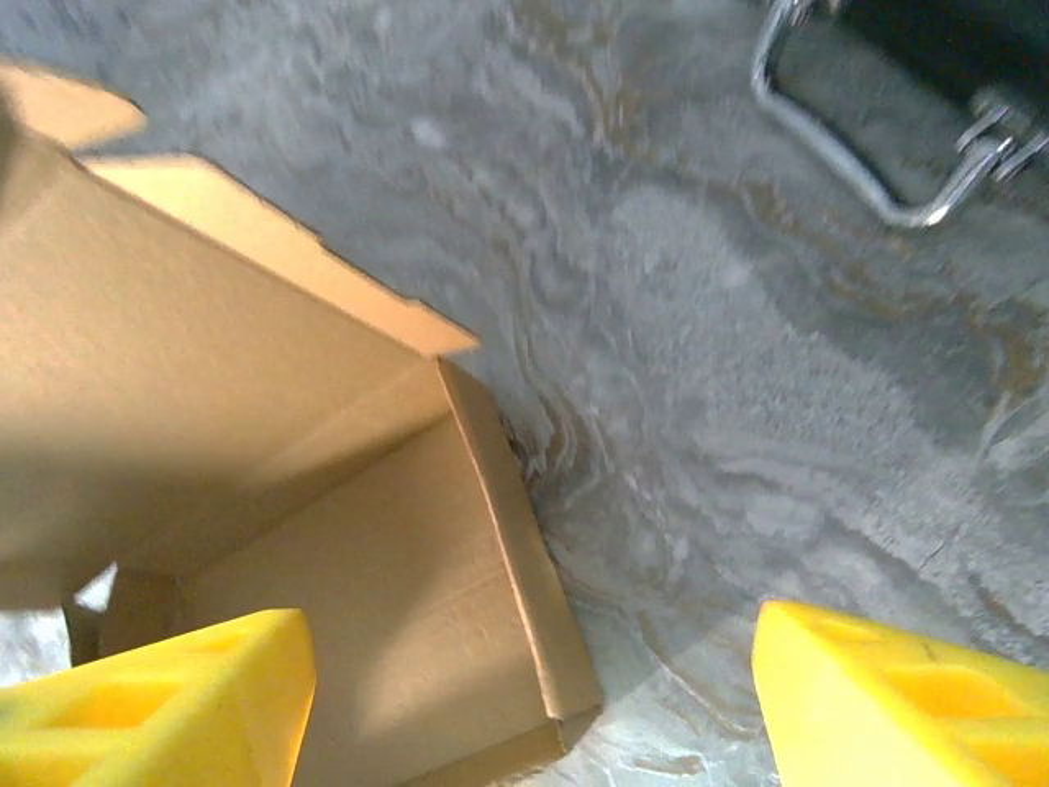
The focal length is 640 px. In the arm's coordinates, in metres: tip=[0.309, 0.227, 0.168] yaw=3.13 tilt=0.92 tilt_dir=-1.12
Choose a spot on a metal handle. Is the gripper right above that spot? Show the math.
Metal handle: at (980, 151)
Spot straight below the gripper: (756, 628)
Gap right in the image ≈ 0.090 m
Gap up in the image ≈ 0.131 m
Image right, in the arm's axes = (cos(yaw), sin(yaw)) = (cos(3.13), sin(3.13)) = (-1.000, 0.012)
Image up, in the arm's axes = (-sin(yaw), cos(yaw)) = (-0.012, -1.000)
Move = gap right × image right + gap up × image up = 0.090 × (-1.000, 0.012) + 0.131 × (-0.012, -1.000) = (-0.092, -0.130) m
Goal = tip + move = (0.309, 0.227) + (-0.092, -0.130) = (0.217, 0.097) m
Length of the move = √((-0.092)² + (-0.130)²) = 0.159 m
Lined up (within 0.02 m)? 0.159 ≥ 0.02, so no
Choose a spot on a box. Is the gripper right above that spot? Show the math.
Box: at (241, 425)
Spot straight below the gripper: (756, 628)
Gap right in the image ≈ -0.171 m
Gap up in the image ≈ 0.080 m
Image right, in the arm's axes = (cos(yaw), sin(yaw)) = (cos(3.13), sin(3.13)) = (-1.000, 0.012)
Image up, in the arm's axes = (-sin(yaw), cos(yaw)) = (-0.012, -1.000)
Move = gap right × image right + gap up × image up = -0.171 × (-1.000, 0.012) + 0.080 × (-0.012, -1.000) = (0.170, -0.082) m
Goal = tip + move = (0.309, 0.227) + (0.170, -0.082) = (0.479, 0.145) m
Length of the move = √(0.170² + (-0.082)²) = 0.189 m
Lined up (within 0.02 m)? 0.189 ≥ 0.02, so no
